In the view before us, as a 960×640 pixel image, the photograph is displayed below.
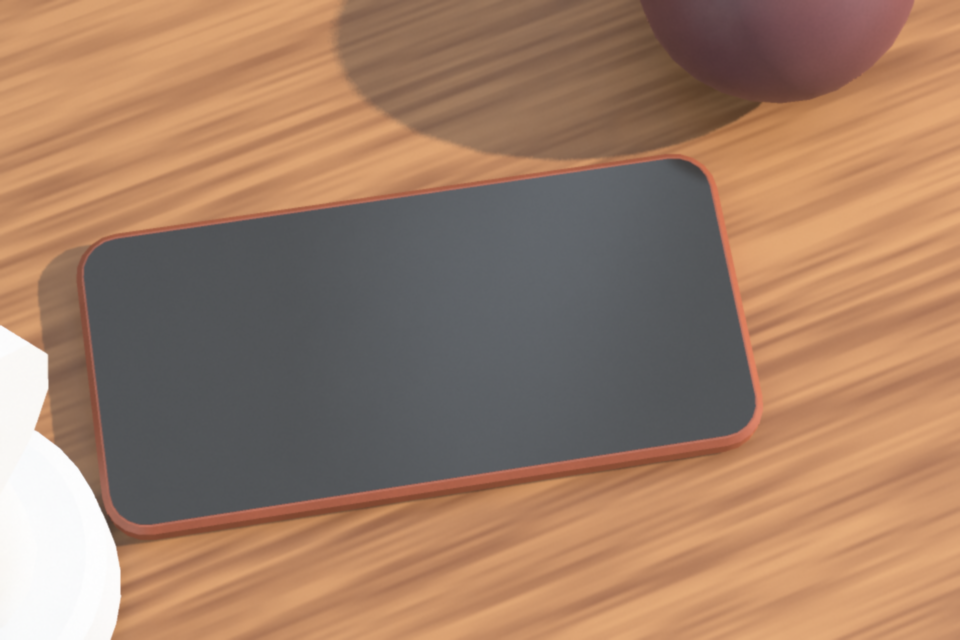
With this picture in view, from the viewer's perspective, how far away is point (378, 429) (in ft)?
1.91

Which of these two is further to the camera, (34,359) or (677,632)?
(677,632)

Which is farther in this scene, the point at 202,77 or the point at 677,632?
the point at 202,77

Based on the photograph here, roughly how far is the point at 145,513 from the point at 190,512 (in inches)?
0.42

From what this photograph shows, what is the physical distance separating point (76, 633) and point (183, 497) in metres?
0.05

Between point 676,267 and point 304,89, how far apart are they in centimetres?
10.6

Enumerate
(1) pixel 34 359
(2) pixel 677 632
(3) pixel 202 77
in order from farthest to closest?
(3) pixel 202 77 → (2) pixel 677 632 → (1) pixel 34 359

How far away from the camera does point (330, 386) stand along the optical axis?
58.4cm

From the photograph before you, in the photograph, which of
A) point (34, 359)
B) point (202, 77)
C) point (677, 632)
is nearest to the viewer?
point (34, 359)

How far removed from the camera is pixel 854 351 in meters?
0.60

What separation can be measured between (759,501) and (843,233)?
7.4 centimetres

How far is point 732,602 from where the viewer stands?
0.58 m

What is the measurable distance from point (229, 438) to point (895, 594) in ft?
0.53

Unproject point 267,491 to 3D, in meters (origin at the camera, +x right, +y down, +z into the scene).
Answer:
(-0.050, 0.041, 0.575)

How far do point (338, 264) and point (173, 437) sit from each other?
0.193 ft

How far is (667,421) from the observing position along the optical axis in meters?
0.58

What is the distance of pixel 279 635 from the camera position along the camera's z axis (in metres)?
0.57

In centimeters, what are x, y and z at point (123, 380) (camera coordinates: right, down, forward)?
(-8.6, 1.5, 58.4)

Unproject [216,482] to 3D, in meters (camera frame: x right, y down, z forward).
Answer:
(-0.062, 0.038, 0.576)

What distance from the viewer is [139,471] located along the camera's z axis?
576mm

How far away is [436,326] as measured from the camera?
1.937 feet

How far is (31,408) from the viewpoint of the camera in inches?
17.37

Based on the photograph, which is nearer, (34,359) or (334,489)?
(34,359)
